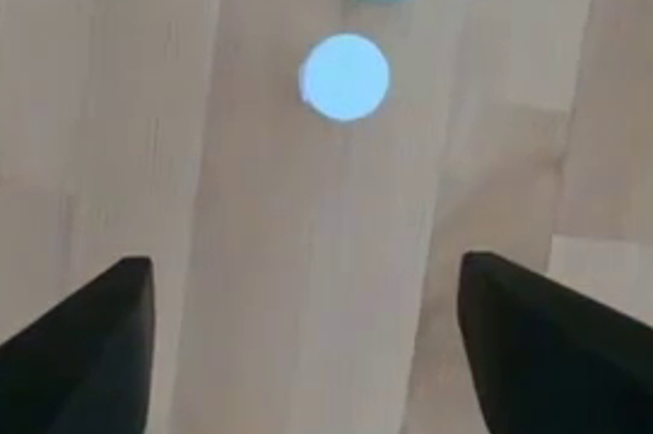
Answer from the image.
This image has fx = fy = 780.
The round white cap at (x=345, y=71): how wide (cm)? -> About 2.6 cm.
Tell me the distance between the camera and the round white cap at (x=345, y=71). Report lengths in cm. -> About 23.9 cm.
